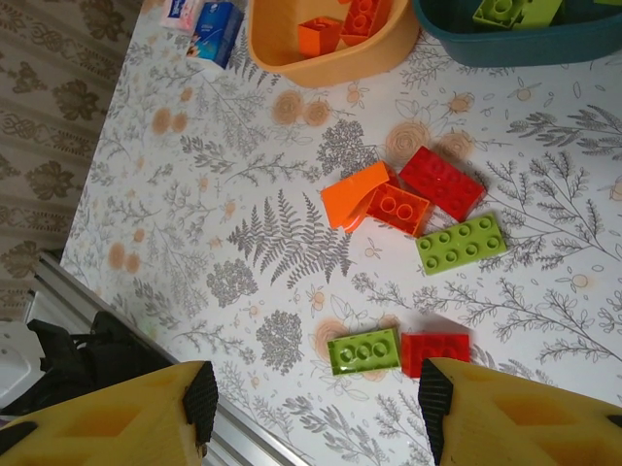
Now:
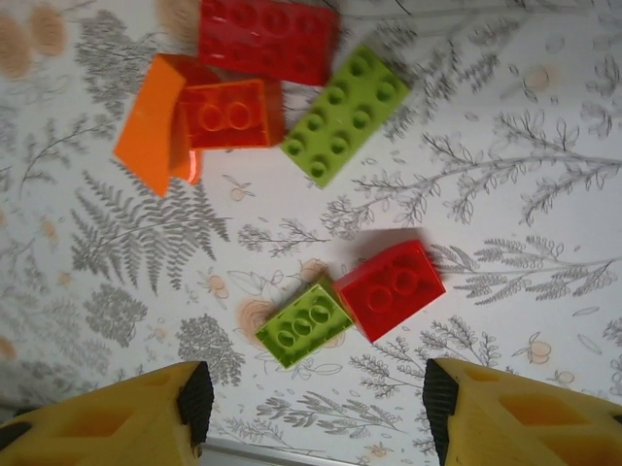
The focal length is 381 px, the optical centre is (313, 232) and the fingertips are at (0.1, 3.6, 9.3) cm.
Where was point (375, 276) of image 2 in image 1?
[430, 342]
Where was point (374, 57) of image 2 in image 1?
[495, 223]
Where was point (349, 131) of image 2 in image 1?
[460, 252]
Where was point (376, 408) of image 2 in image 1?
[375, 442]
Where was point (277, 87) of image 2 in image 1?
[432, 209]
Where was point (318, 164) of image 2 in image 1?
[433, 260]
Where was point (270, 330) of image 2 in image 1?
[337, 345]
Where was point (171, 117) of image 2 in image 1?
[367, 193]
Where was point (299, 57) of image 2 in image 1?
[455, 202]
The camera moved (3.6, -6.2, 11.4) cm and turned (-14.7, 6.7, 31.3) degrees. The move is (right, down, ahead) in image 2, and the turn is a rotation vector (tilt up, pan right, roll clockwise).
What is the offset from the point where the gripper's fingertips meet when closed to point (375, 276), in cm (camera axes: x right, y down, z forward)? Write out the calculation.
In image 1: (430, 342)
Lens distortion: small
With the camera's turn undone = (430, 342) rotated by (14.7, -6.7, -31.3) degrees = (395, 184)
Disparity in y = 184 - 276 = -92 px
Pixels from centre = 184 - 232 = -48 px
Depth = (focal length · move down - pixels from centre · move ahead) / disparity = (381 · (-6.2) - (-48) · 11.4) / (-92) = (-2362.2 - (-547.2)) / (-92) = -1815 / (-92) = 19.7 cm
Right of the camera = (x - centre x) · depth / focal length = (375 - 313) · 19.7 / 381 = 3.2 cm
Down from the camera = (y - centre y) · depth / focal length = (276 - 232) · 19.7 / 381 = 2.3 cm
From the fingertips = (right, down, depth) - fingertips = (3.2, 2.3, 19.7) - (0.1, 3.6, 9.3) = (3.1, -1.3, 10.4) cm
If I closed now, would that point be between the fingertips? no
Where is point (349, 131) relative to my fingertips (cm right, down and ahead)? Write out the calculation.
In image 1: (460, 252)
Lens distortion: small
With the camera's turn undone = (460, 252) rotated by (14.7, -6.7, -31.3) degrees = (381, 90)
Disparity in y = 90 - 131 = -41 px
Pixels from centre = 90 - 232 = -142 px
Depth = (focal length · move down - pixels from centre · move ahead) / disparity = (381 · (-6.2) - (-142) · 11.4) / (-41) = (-2362.2 - (-1618.8)) / (-41) = -743.4 / (-41) = 18.1 cm
Right of the camera = (x - centre x) · depth / focal length = (349 - 313) · 18.1 / 381 = 1.7 cm
Down from the camera = (y - centre y) · depth / focal length = (131 - 232) · 18.1 / 381 = -4.8 cm
From the fingertips = (right, down, depth) - fingertips = (1.7, -4.8, 18.1) - (0.1, 3.6, 9.3) = (1.6, -8.4, 8.8) cm
If I closed now, would that point be between the fingertips? no
